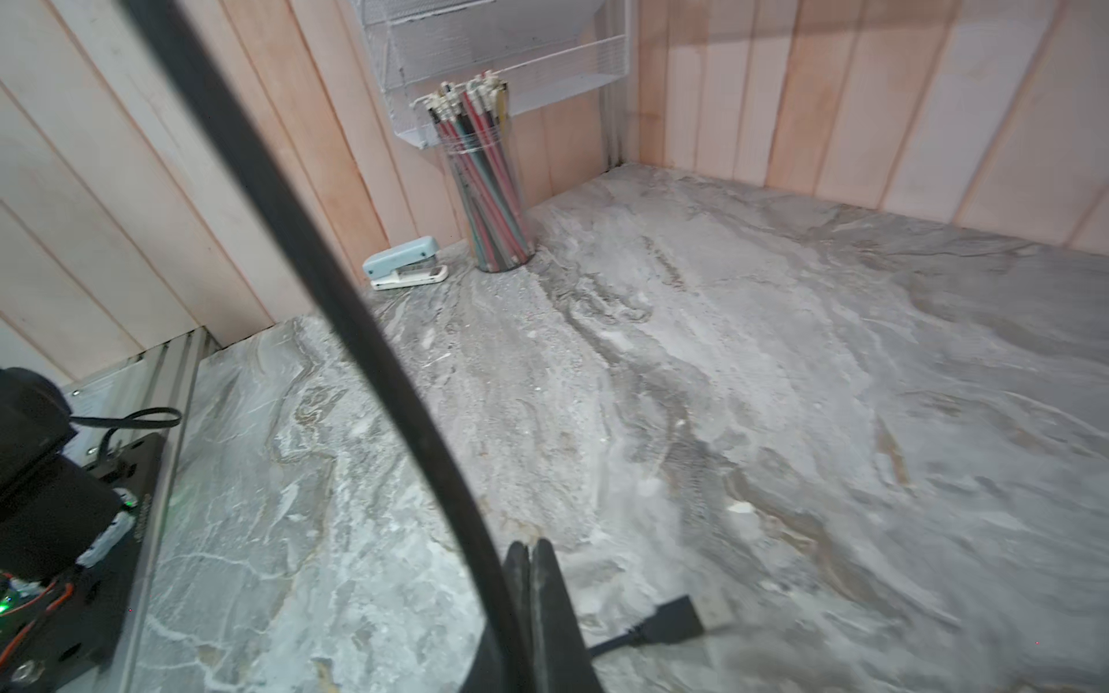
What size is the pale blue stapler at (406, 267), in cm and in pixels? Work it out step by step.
Physical size ≈ 9.1 cm
Edge pixels: (370, 279), (435, 258)
Size in pixels = √((435 − 370)² + (279 − 258)²) = 68 px
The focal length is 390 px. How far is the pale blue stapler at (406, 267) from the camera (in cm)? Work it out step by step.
Distance = focal length × physical size / size in pixels = 390 × 9.1 / 68 = 52.2 cm
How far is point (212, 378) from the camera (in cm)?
43.9
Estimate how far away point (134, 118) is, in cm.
43.3
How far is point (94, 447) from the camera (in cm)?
37.6
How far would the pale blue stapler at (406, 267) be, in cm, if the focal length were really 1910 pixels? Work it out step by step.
Distance = focal length × physical size / size in pixels = 1910 × 9.1 / 68 = 255.6 cm
